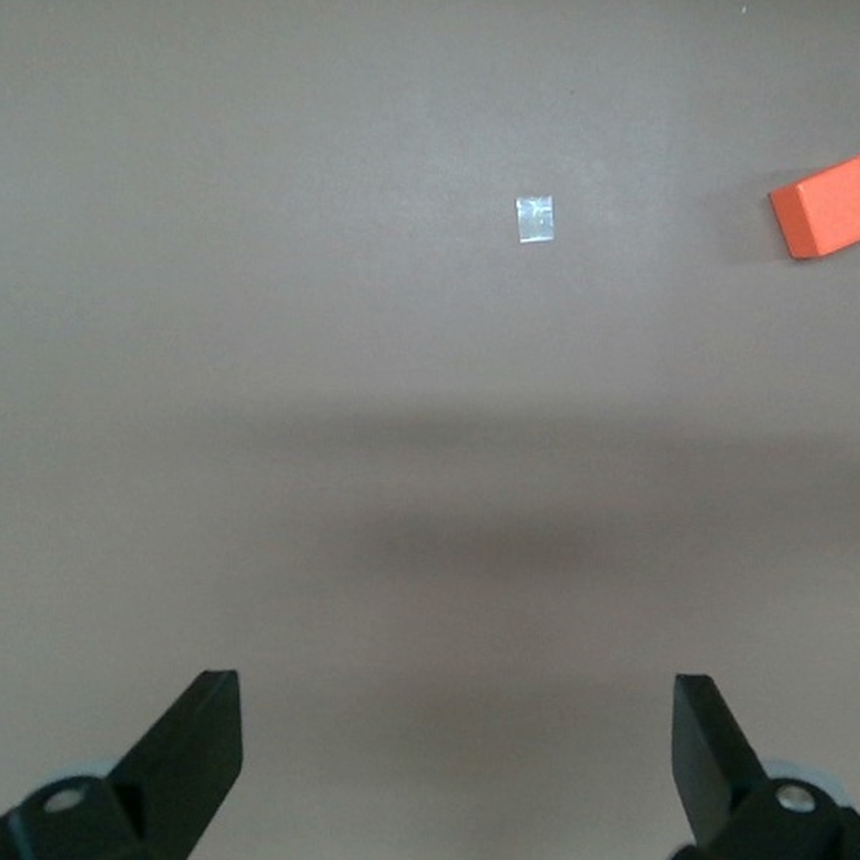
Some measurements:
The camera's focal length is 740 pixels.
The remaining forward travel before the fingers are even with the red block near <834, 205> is 309 mm.
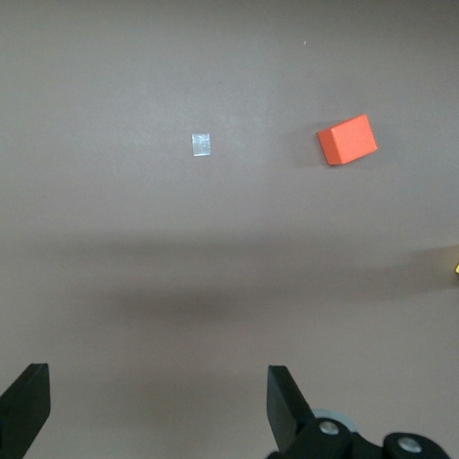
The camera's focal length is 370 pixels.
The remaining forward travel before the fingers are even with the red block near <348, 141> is 316 mm.
